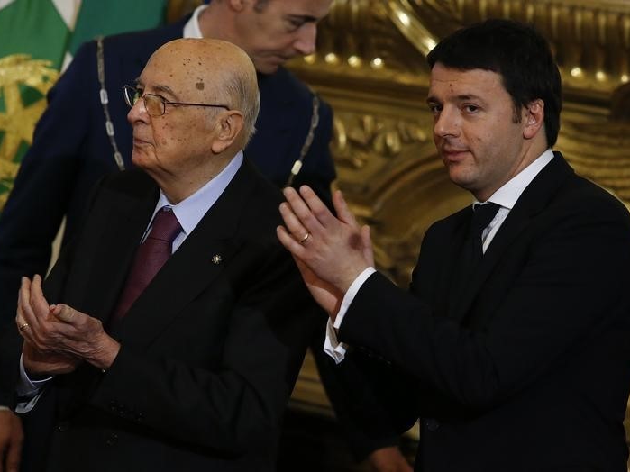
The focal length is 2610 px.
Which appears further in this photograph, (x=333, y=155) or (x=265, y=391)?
(x=333, y=155)

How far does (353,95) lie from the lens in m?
7.89

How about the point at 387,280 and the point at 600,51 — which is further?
the point at 600,51

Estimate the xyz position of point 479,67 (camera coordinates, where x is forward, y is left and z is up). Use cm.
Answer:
(463, -29, 30)

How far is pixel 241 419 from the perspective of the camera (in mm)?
4664

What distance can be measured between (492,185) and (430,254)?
28 centimetres

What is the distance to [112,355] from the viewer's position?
4.62 m

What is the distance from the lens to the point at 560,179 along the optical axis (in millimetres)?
4670

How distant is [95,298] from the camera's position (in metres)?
4.99

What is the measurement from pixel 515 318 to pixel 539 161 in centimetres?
55

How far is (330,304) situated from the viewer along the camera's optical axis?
4539mm

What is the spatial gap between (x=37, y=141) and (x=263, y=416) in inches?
71.5

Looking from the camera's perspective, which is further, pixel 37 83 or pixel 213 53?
pixel 37 83

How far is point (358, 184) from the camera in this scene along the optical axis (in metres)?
7.81

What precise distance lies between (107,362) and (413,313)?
618 mm

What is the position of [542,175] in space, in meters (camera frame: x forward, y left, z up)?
(4.67, -0.41, 0.11)

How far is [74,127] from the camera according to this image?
6.41 meters

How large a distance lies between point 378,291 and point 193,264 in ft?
2.06

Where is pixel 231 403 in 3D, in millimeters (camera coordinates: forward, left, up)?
(4660, 150, -299)

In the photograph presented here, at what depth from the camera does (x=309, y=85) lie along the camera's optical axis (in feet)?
26.2

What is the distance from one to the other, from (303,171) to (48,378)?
2033 mm
